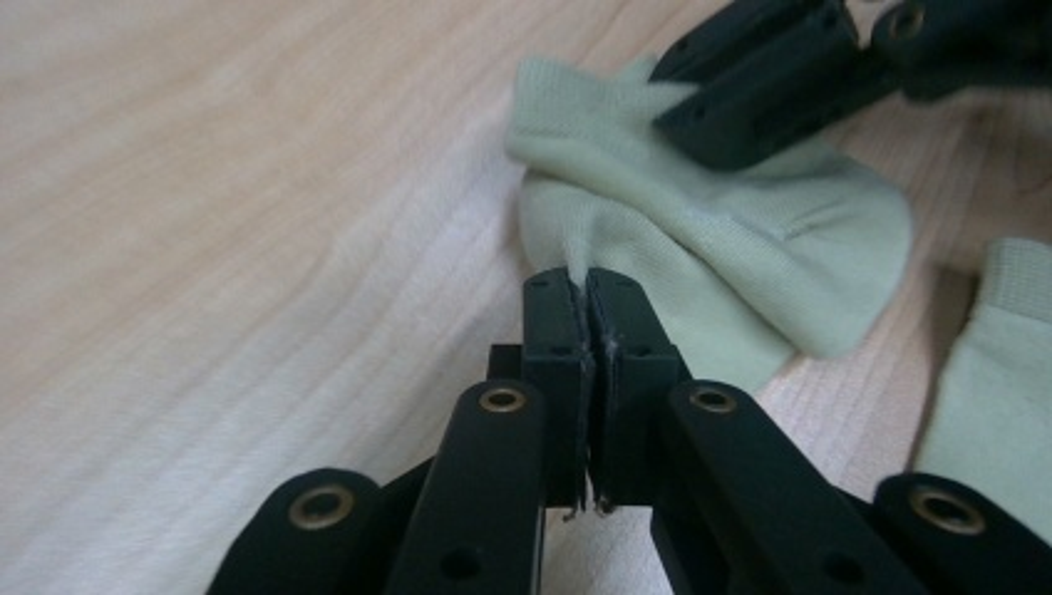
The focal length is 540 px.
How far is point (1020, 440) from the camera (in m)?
0.12
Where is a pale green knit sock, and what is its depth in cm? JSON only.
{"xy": [760, 251], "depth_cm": 10.3}
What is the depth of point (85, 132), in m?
0.13
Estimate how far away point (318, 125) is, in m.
0.14
